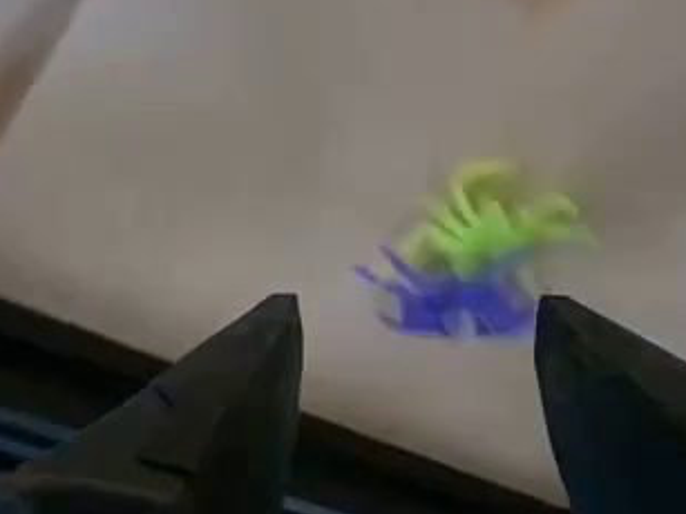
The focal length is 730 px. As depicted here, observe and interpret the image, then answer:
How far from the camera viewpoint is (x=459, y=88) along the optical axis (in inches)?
3.74

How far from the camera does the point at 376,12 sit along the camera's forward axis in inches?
3.39

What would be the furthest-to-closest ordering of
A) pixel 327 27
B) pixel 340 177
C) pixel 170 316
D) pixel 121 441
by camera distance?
pixel 170 316 → pixel 340 177 → pixel 327 27 → pixel 121 441

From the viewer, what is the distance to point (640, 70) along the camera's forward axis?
92mm

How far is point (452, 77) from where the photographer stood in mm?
94

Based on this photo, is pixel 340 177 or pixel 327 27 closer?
pixel 327 27

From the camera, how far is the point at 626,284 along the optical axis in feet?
0.423

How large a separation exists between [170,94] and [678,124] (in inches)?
2.76

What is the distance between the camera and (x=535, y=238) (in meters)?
0.119

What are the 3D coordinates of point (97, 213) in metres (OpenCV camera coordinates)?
(-0.039, -0.007, 0.117)

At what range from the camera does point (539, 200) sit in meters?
0.112

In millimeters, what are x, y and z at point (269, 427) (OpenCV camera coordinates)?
(-8, 19, 85)

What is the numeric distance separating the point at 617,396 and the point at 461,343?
0.067 m

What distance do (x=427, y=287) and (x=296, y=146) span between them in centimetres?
4.0

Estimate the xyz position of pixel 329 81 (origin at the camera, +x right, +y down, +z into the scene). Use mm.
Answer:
(-2, -23, 94)

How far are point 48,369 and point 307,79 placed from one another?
84mm

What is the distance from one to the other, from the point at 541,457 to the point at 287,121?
0.127 m

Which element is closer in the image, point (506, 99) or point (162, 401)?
point (162, 401)

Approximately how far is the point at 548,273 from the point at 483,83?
0.147 feet

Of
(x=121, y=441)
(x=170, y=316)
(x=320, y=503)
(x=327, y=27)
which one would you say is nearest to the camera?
(x=121, y=441)

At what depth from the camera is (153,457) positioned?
0.205 ft

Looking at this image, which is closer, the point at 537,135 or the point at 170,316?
the point at 537,135

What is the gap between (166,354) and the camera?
0.497ft
